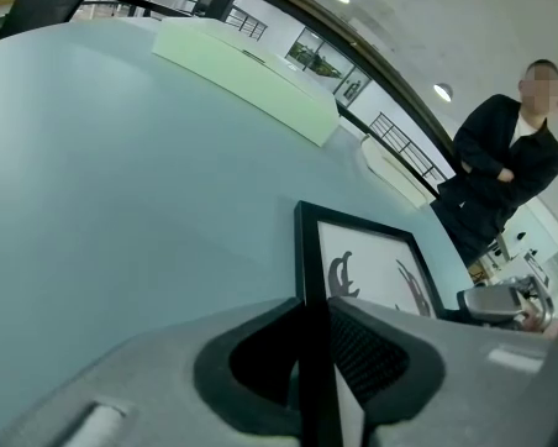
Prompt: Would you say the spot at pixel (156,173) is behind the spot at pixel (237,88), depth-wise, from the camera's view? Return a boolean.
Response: false

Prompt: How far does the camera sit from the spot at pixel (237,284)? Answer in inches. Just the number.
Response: 4.1

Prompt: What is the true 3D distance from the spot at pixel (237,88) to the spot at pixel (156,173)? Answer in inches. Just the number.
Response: 8.2

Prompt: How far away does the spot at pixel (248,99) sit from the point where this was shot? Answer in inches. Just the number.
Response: 9.9

